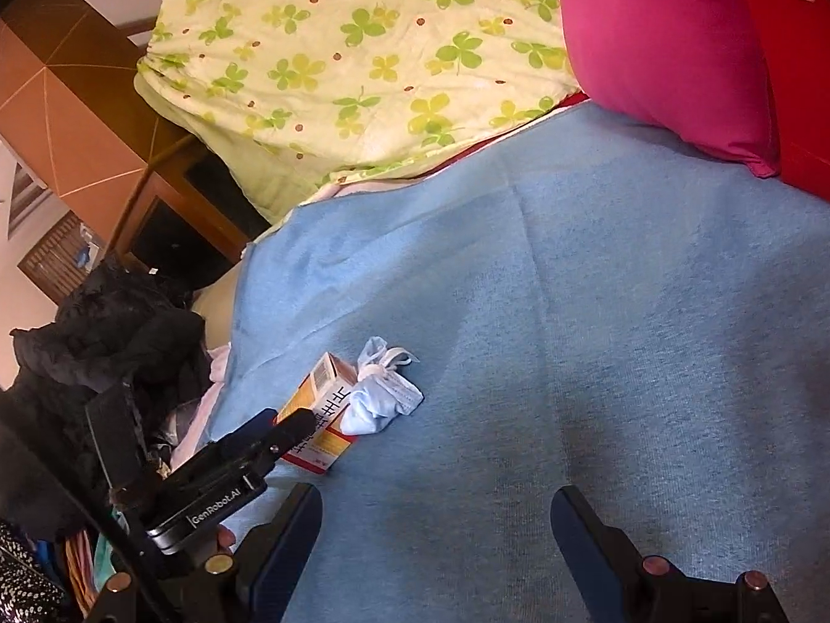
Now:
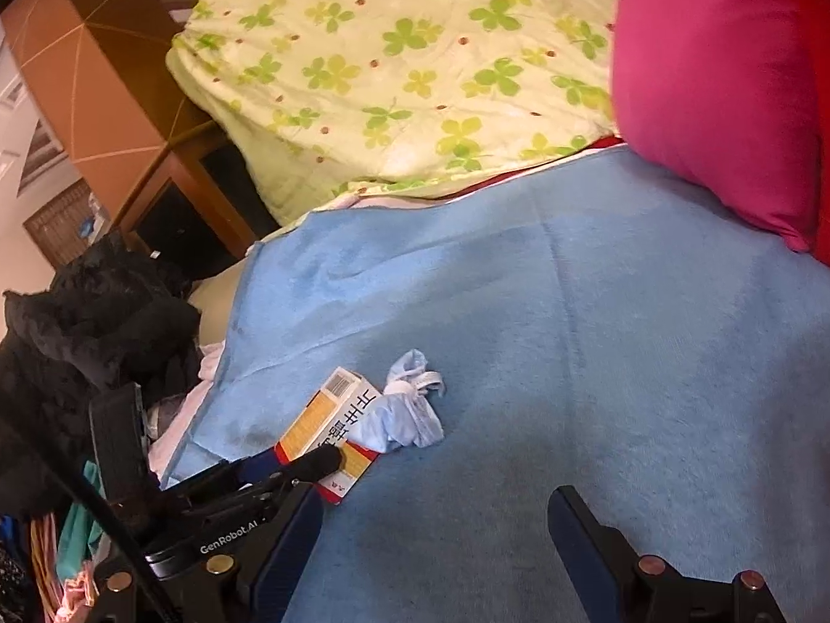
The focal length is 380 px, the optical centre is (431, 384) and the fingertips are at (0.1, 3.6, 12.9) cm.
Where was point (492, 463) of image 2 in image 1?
[475, 410]
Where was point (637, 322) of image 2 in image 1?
[603, 263]
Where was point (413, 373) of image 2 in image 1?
[377, 356]
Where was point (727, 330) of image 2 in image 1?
[691, 259]
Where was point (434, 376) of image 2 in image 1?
[399, 351]
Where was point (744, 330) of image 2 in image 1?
[709, 257]
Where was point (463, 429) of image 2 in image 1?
[446, 384]
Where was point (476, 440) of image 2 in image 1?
[459, 392]
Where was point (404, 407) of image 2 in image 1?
[376, 385]
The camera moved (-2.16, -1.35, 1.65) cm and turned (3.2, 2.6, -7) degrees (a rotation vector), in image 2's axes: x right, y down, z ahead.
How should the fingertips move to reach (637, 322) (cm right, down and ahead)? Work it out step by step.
Match in image 1: (603, 263)
Lens distortion: too large to triangulate
Depth by eye: about 21.7 cm
Right of the camera: about 13.2 cm
Down from the camera: about -4.0 cm
Offset = (right, down, depth) - fingertips = (13.2, -4.0, 21.7) - (0.1, 3.6, 12.9) = (13.1, -7.6, 8.8) cm
Is that point where the fingertips would close? no
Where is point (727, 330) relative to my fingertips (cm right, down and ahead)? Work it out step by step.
Match in image 1: (691, 259)
Lens distortion: too large to triangulate
Depth by eye: about 17.8 cm
Right of the camera: about 18.0 cm
Down from the camera: about -3.3 cm
Offset = (right, down, depth) - fingertips = (18.0, -3.3, 17.8) - (0.1, 3.6, 12.9) = (17.9, -6.9, 4.9) cm
Is that point where the fingertips would close? no
